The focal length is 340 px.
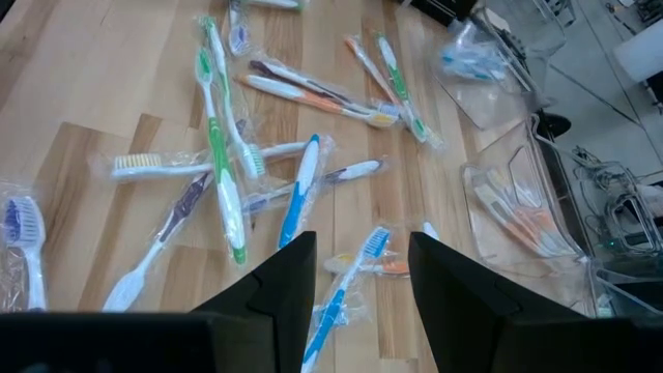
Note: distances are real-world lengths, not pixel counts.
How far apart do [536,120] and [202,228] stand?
0.636 meters

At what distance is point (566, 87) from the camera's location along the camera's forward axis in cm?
334.9

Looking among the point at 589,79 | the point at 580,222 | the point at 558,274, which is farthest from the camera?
the point at 589,79

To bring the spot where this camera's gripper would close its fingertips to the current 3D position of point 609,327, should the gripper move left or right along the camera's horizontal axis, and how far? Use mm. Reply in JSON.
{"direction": "right", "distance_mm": 21}

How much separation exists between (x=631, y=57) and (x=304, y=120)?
5628 millimetres

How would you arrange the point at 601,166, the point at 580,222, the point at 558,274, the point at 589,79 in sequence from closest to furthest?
the point at 558,274 < the point at 580,222 < the point at 601,166 < the point at 589,79

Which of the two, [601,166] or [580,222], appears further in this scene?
[601,166]

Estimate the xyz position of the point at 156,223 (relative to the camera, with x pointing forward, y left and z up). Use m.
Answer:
(0.235, 0.122, -0.025)

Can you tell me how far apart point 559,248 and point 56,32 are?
614 mm

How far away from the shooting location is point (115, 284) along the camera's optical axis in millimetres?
209

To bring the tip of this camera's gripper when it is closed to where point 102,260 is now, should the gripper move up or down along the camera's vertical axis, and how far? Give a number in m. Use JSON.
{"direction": "down", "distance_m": 0.027}

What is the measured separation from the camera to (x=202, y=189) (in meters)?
0.258

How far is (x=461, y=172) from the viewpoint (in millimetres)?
456

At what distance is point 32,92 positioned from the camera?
0.228 m

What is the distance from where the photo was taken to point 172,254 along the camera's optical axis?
233mm

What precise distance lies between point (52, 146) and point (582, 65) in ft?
16.255

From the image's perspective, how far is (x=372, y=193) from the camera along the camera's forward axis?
0.355 m

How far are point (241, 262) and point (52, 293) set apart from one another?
0.108 meters

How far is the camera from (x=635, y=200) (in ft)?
9.168

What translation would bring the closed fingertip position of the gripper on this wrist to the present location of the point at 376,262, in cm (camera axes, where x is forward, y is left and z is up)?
(20.9, -3.2, -5.2)

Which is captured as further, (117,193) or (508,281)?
(117,193)

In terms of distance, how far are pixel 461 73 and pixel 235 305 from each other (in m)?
0.574

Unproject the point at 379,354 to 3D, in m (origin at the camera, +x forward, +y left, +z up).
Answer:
(0.284, -0.041, -0.141)

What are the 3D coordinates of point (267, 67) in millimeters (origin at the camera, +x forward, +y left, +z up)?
(342, 65, 122)

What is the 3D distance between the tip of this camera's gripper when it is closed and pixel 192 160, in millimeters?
195

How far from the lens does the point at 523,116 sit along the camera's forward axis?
0.636m

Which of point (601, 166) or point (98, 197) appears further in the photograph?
point (601, 166)
